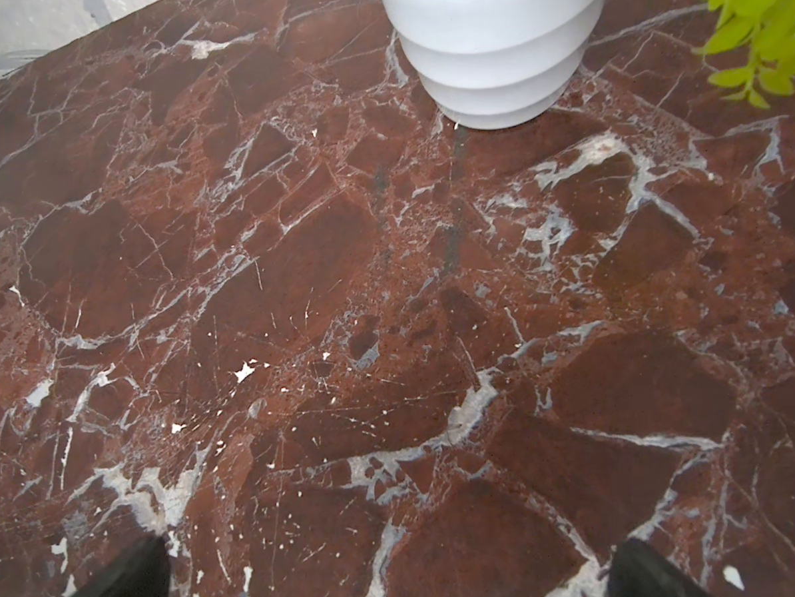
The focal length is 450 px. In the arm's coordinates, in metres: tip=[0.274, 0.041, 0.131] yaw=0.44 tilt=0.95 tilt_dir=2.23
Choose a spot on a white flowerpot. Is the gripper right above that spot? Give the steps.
White flowerpot: pixel (493, 36)
Spot straight below the gripper: (458, 543)
Error right in the picture ≈ 0.043 m
Error up in the picture ≈ 0.194 m
Picture right, in the arm's axes = (cos(yaw), sin(yaw)) = (cos(0.44), sin(0.44)) = (0.905, 0.426)
Picture up, in the arm's axes = (-sin(yaw), cos(yaw)) = (-0.426, 0.905)
Move = error right · picture right + error up · picture up = 0.043 · (0.905, 0.426) + 0.194 · (-0.426, 0.905) = (-0.044, 0.194) m
New position = tip + move = (0.274, 0.041) + (-0.044, 0.194) = (0.230, 0.235) m
Distance to move = √((-0.044)² + 0.194²) = 0.199 m
Lined up (within 0.02 m)? 0.199 ≥ 0.02, so no
